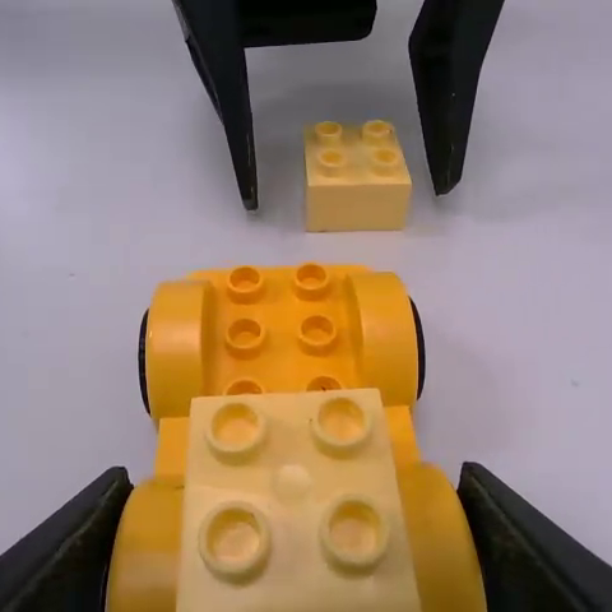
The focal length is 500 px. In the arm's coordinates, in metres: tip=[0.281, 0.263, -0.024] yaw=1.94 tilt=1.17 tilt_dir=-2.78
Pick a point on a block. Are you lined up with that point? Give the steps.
Block: at (360, 184)
Going straight down, the gripper lands at: (298, 495)
Error right in the picture ≈ 0.020 m
Error up in the picture ≈ 0.094 m
Picture right, in the arm's axes = (cos(yaw), sin(yaw)) = (cos(1.94), sin(1.94)) = (-0.361, 0.933)
Picture up, in the arm's axes = (-sin(yaw), cos(yaw)) = (-0.933, -0.361)
Move = error right * picture right + error up * picture up = 0.020 * (-0.361, 0.933) + 0.094 * (-0.933, -0.361) = (-0.095, -0.015) m
Goal = tip + move = (0.281, 0.263) + (-0.095, -0.015) = (0.186, 0.248) m
Distance to move = sqrt((-0.095)^2 + (-0.015)^2) = 0.096 m
Lined up (within 0.02 m)? 0.096 >= 0.02, so no
